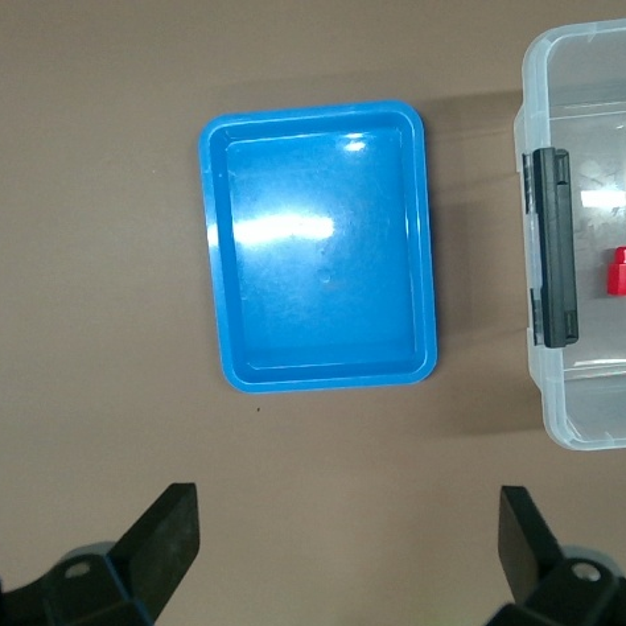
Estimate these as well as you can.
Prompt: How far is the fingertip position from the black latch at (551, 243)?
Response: The fingertips are 35.7 centimeters from the black latch at (551, 243).

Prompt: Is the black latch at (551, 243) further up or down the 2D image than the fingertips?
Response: In the 2D image, the black latch at (551, 243) appears further up.

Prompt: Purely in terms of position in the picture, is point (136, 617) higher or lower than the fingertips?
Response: Point (136, 617) is lower in the picture.

